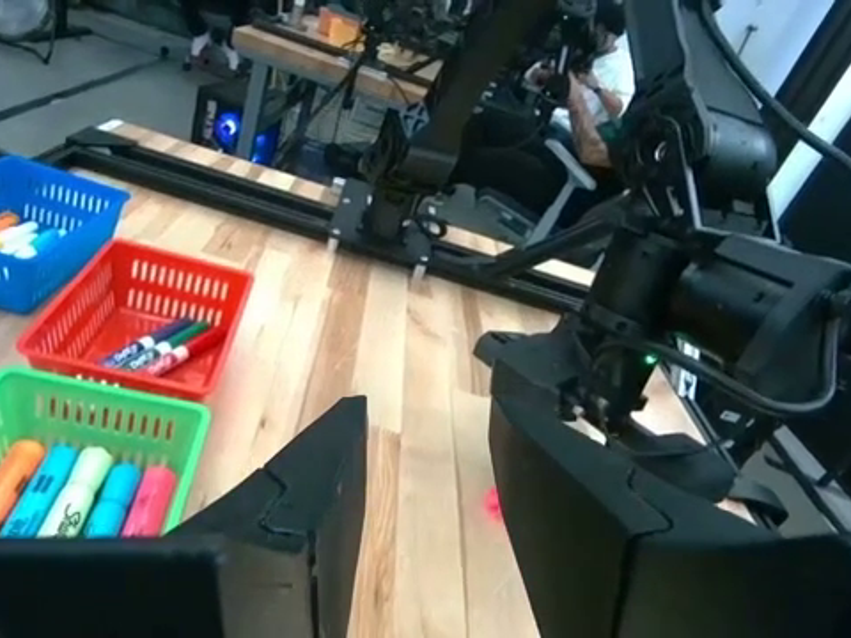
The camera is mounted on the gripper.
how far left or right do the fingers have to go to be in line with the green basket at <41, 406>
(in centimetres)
left 19.7
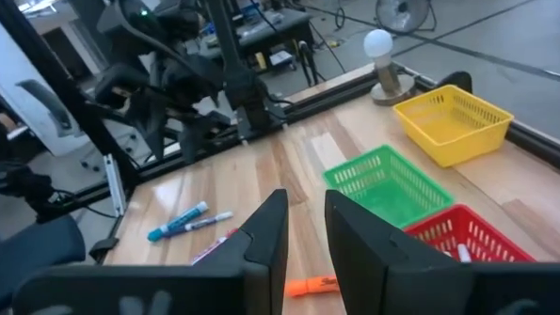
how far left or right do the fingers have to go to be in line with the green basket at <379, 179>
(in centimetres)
right 14.9
